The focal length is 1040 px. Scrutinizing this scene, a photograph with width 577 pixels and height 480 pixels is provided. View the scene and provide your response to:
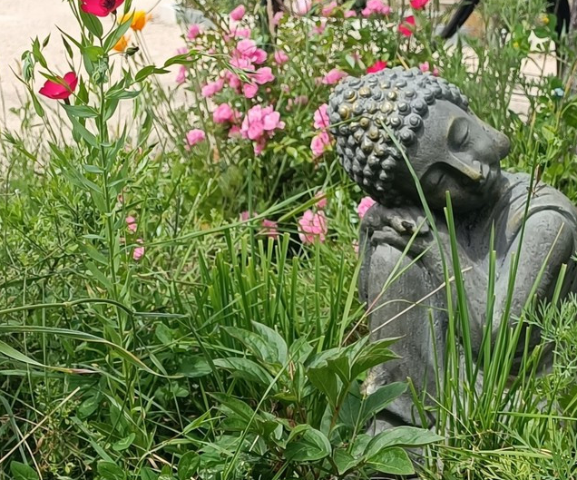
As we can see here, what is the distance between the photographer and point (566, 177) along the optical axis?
9.79ft

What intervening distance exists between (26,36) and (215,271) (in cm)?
690

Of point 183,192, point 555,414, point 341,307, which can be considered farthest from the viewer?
point 183,192

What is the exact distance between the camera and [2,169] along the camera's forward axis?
3.59 m

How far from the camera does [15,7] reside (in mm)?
11310

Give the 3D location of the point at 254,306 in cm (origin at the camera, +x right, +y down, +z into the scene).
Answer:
(-7, 14, 226)

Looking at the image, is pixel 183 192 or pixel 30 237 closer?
pixel 30 237

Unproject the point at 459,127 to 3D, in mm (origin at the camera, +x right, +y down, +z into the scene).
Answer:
(347, -228, 2083)

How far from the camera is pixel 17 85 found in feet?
20.6

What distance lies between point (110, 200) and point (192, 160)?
63.7 inches

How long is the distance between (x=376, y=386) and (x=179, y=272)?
0.52 meters

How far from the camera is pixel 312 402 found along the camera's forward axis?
76.3 inches

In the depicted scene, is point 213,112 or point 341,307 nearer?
point 341,307

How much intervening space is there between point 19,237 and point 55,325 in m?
0.32

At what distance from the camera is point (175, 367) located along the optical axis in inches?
84.5

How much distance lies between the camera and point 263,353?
1.94 metres

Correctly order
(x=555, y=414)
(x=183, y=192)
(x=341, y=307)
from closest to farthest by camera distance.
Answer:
1. (x=555, y=414)
2. (x=341, y=307)
3. (x=183, y=192)

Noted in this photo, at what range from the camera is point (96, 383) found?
2.14m

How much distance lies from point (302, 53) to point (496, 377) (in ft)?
5.74

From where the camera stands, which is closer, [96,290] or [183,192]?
[96,290]

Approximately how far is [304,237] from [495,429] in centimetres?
88

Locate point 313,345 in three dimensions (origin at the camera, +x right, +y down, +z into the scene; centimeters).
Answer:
(5, 21, 206)

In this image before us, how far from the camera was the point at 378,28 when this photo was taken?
11.6ft
